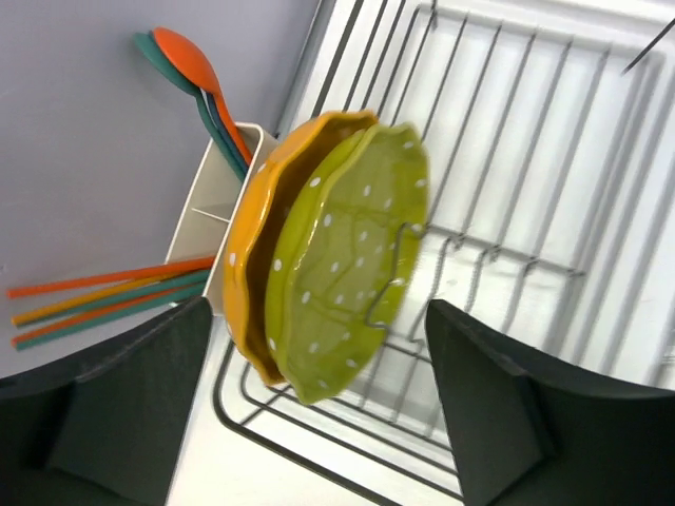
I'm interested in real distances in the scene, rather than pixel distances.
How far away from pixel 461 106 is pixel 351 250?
194 mm

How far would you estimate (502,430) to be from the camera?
0.086 m

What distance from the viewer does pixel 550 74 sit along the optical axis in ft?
1.186

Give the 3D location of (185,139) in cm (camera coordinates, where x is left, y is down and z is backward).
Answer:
(11.0, -8.9, -30.6)

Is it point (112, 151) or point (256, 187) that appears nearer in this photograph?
point (256, 187)

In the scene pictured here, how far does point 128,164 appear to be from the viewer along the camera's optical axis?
262 mm

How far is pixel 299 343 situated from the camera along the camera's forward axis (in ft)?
0.807

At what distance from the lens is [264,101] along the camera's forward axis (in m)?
0.386

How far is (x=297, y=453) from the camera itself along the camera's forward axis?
379 millimetres

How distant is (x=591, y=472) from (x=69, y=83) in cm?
25.8

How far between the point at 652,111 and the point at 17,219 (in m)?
0.462

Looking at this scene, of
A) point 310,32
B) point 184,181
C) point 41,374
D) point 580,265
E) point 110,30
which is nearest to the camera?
point 41,374

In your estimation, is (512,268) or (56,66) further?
(512,268)

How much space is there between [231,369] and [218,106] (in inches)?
9.97

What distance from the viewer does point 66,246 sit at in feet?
0.778

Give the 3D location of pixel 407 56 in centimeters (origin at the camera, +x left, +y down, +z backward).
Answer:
(-7.1, -19.4, -39.0)

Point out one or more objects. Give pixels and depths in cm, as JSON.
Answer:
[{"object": "white holder", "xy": [211, 200], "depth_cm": 28.6}, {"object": "orange plate", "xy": [251, 253], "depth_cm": 21.2}, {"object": "yellow-green plate", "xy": [338, 264], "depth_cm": 27.0}]

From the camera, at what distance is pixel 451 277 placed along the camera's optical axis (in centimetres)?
36.1
